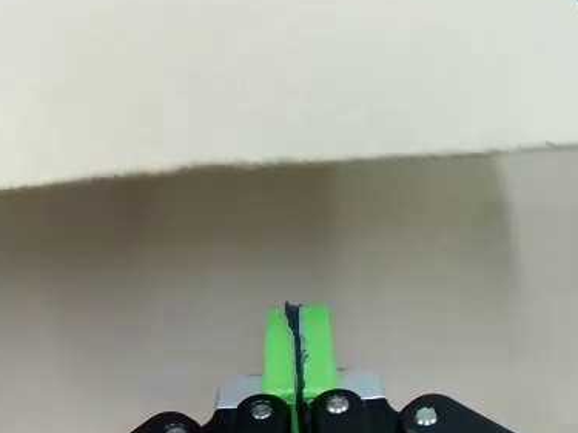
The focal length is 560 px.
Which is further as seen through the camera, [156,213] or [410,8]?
[156,213]

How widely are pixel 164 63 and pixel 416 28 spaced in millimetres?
75

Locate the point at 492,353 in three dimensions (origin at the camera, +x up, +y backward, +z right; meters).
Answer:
(-0.066, -0.251, 0.098)

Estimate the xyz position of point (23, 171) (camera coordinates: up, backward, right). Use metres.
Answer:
(0.011, -0.130, -0.067)

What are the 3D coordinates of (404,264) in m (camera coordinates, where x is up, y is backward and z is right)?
(-0.023, -0.260, 0.055)

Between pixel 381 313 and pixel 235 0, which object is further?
pixel 381 313

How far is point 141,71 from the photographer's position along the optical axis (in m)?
0.145

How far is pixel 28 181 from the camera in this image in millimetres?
129

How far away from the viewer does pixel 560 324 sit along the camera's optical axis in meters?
0.257

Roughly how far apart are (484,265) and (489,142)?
0.135 m

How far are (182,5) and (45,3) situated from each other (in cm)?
4.5

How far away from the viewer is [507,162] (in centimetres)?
27.6

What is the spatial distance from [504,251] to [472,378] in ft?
0.210

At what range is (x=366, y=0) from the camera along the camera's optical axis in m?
0.162

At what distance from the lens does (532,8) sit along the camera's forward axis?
0.165 meters

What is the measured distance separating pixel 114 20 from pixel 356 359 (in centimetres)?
17.5

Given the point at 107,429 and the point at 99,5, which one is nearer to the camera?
the point at 99,5

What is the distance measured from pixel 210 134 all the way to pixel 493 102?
0.259ft

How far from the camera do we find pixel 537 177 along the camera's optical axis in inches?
10.86

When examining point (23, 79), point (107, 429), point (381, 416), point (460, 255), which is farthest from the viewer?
point (460, 255)

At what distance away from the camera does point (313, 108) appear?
143mm

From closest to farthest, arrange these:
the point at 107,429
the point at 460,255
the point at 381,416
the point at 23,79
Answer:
the point at 381,416
the point at 23,79
the point at 107,429
the point at 460,255

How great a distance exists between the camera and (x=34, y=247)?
0.249 metres
